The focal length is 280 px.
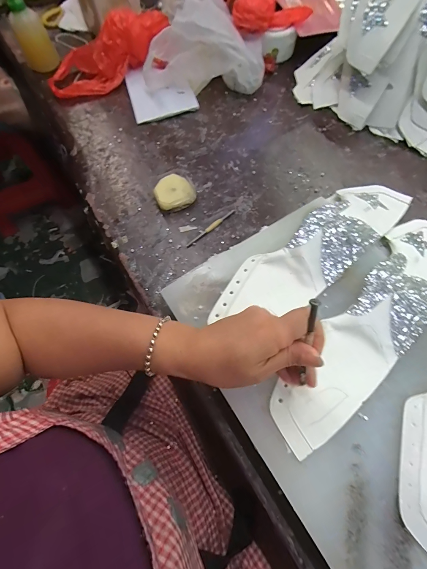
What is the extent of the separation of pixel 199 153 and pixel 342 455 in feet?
1.641

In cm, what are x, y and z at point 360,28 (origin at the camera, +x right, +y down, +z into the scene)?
(24.1, -42.1, 46.4)

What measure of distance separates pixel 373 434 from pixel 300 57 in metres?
0.736

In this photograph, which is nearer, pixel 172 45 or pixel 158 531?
pixel 158 531

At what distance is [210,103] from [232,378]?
0.572 m

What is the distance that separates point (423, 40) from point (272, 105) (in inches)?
9.99

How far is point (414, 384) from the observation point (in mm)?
300

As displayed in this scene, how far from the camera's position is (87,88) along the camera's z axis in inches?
23.14

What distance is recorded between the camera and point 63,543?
182 millimetres

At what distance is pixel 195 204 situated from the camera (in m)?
0.469

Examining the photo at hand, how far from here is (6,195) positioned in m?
1.256

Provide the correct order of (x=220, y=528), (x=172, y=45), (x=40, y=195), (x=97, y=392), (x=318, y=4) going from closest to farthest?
1. (x=220, y=528)
2. (x=97, y=392)
3. (x=172, y=45)
4. (x=318, y=4)
5. (x=40, y=195)

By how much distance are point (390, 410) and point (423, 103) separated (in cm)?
50.8

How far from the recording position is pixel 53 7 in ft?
2.483

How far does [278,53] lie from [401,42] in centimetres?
24.7

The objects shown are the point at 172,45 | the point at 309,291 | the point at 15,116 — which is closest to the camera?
the point at 309,291

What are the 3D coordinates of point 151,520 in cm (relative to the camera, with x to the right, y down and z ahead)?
(-5.9, 22.4, 27.1)

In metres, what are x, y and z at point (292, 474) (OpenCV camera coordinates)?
(0.075, 0.182, 0.273)

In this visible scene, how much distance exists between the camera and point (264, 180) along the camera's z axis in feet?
1.603

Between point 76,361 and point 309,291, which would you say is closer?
point 76,361

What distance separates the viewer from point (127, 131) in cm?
54.7

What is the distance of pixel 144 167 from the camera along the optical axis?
1.680 feet

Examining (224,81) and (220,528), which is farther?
(224,81)
